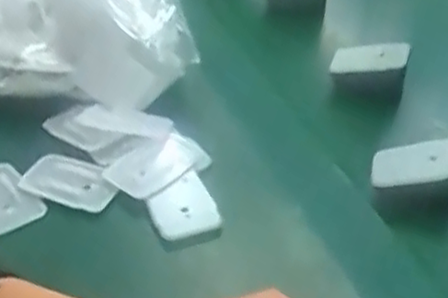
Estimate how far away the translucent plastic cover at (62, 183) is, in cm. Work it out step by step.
Edge pixels: (29, 168), (114, 197)
Actual span ≈ 6.3 cm
Apparent span = sqrt((114 - 29)^2 + (197 - 168)^2) = 90 px
Focal length ≈ 710 px
Distance = focal length * actual span / apparent span = 710 * 6.3 / 90 = 49.7 cm
